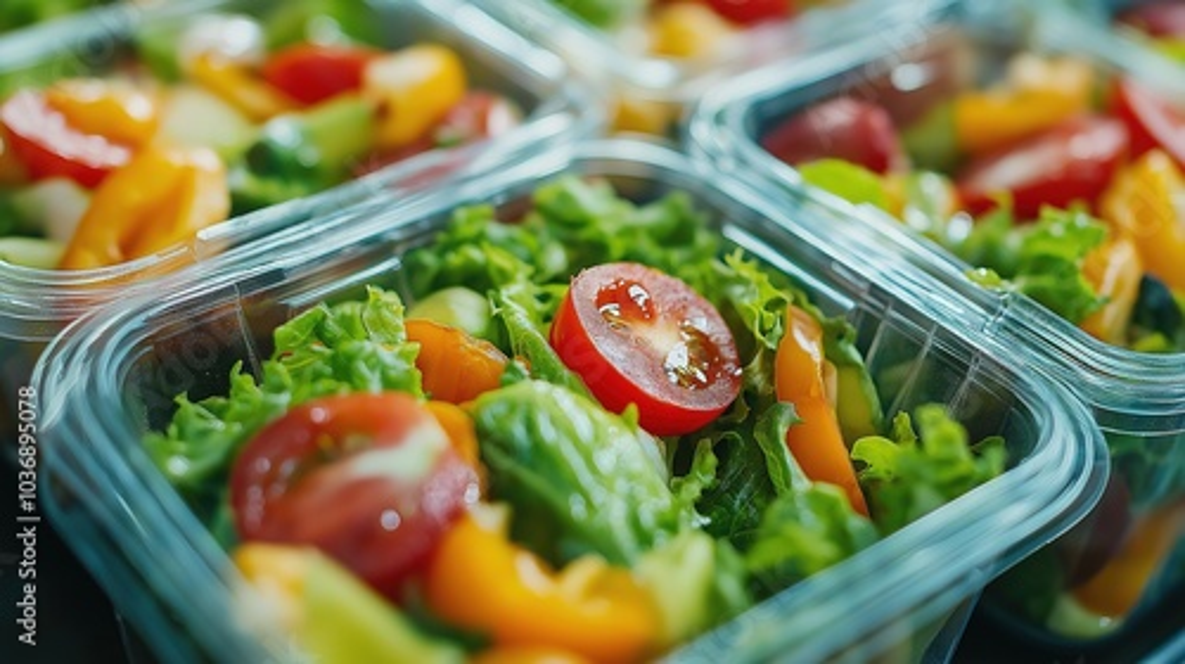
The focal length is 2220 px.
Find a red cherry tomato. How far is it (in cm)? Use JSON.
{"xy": [354, 484], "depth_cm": 30.0}
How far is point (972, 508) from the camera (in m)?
0.32
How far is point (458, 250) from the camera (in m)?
0.38
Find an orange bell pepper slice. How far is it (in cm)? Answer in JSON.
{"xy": [814, 406], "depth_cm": 35.3}
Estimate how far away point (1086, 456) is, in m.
0.34
